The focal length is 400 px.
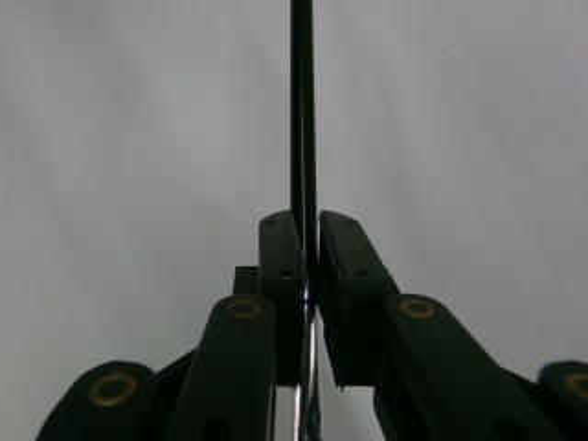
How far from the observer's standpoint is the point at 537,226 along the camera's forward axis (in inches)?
6.99

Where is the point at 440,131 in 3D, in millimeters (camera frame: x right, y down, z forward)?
(65, -40, 182)

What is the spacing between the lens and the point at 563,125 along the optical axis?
185mm

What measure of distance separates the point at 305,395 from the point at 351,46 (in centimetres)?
16.0

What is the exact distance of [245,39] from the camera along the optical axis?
0.186 metres

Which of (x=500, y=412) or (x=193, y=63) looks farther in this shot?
(x=193, y=63)

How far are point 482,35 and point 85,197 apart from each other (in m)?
0.197

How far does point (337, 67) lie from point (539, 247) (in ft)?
0.389

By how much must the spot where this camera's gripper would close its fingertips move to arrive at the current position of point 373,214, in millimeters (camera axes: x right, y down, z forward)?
(32, -9, 63)

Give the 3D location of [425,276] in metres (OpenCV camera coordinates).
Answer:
(0.055, 0.024, 0.172)

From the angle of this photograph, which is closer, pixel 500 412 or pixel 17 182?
pixel 500 412

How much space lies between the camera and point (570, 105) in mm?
186

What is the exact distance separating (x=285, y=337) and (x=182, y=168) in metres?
0.119

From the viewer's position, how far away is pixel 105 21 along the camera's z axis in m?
0.185

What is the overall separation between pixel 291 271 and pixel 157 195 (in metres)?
0.115

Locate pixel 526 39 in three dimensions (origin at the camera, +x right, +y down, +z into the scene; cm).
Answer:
(10.8, -8.4, 19.1)

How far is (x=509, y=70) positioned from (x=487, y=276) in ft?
0.312

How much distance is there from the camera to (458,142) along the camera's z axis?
7.16 inches

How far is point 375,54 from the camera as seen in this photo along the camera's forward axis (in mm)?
187

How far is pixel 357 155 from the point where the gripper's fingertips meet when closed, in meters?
0.080

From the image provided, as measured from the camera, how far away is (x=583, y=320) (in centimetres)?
17.2

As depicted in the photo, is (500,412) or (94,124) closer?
(500,412)

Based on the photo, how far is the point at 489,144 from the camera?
182 millimetres

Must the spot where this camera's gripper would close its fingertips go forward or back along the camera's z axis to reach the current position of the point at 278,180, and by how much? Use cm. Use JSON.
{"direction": "forward", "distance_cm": 6.4}

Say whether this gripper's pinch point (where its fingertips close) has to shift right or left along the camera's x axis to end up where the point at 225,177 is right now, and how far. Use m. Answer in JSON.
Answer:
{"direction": "left", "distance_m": 0.033}
